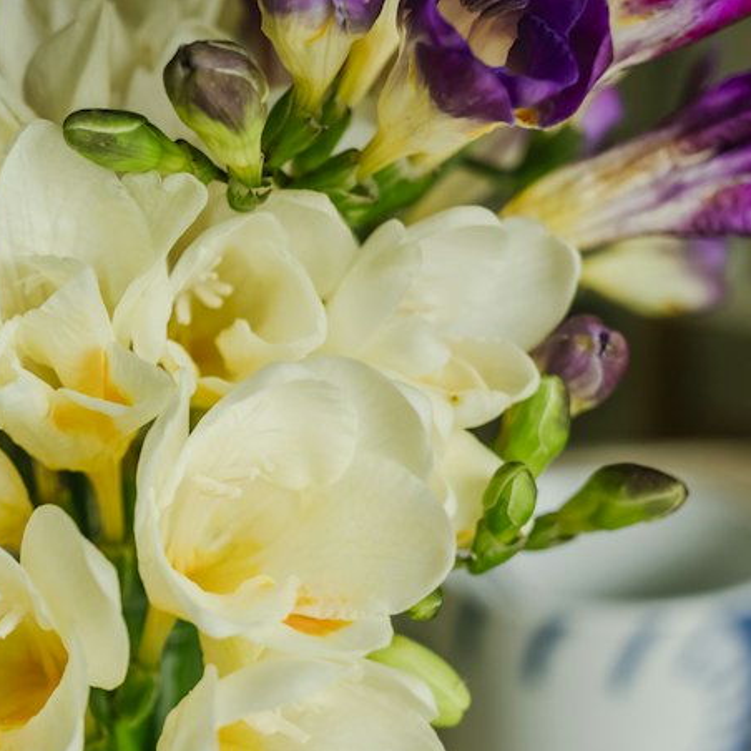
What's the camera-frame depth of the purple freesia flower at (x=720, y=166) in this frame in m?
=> 0.451
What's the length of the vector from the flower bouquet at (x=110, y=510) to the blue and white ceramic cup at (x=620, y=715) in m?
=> 0.264
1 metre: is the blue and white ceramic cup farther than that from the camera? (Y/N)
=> N
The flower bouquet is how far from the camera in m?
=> 0.431
